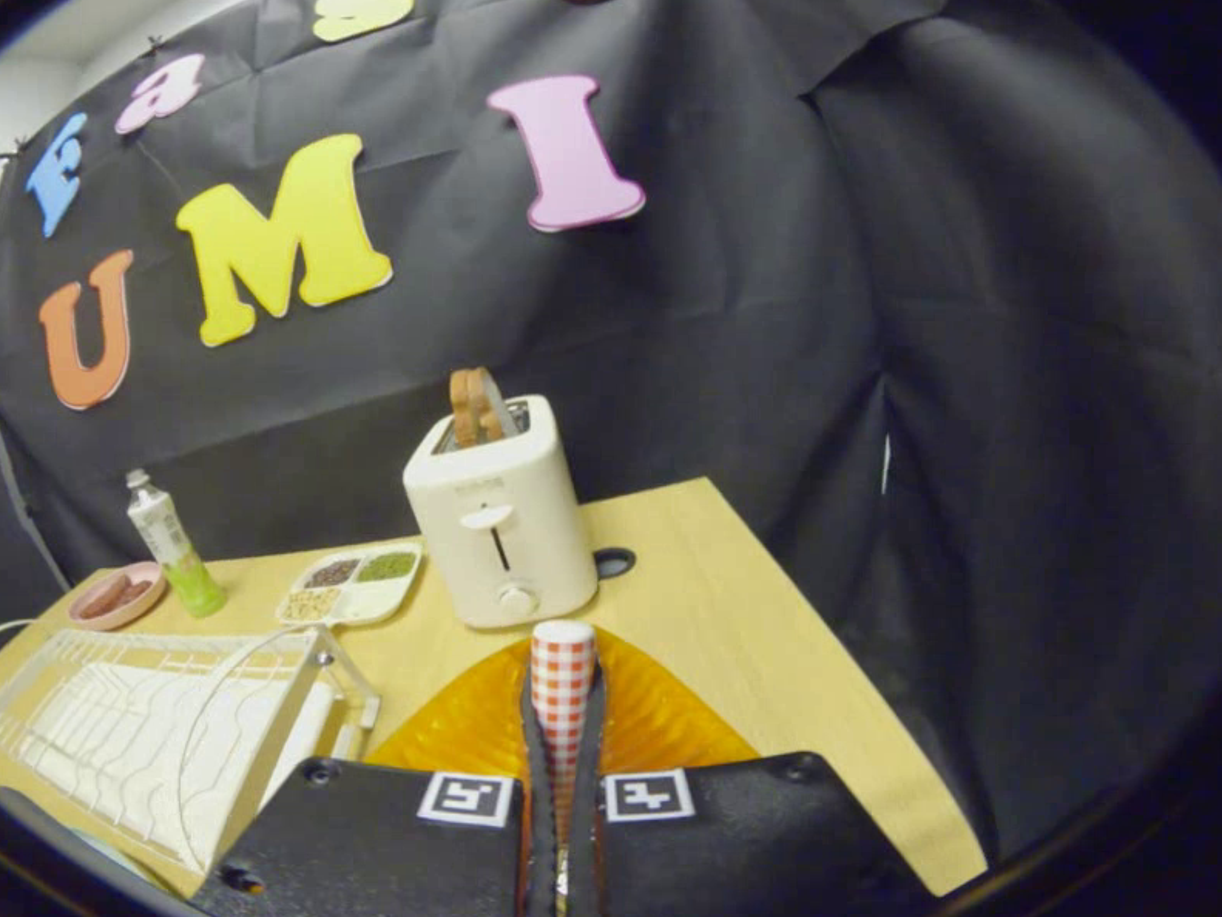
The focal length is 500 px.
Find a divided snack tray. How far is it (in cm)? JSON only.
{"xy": [335, 596], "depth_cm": 46.5}
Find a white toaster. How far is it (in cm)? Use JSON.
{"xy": [492, 499], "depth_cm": 34.5}
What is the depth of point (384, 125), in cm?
54.7
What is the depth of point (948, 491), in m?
0.557
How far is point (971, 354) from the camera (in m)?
0.452
